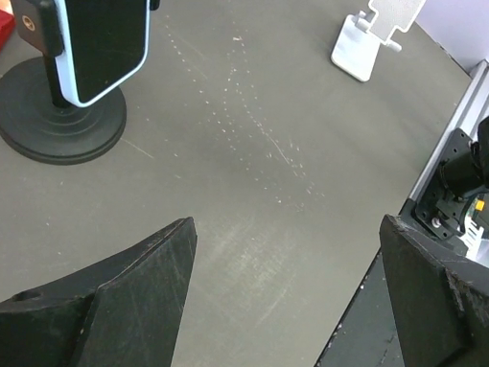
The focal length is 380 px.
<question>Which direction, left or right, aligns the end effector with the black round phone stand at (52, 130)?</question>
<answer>That's left.</answer>
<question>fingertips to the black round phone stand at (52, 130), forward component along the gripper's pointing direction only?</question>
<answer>167 mm or so.</answer>
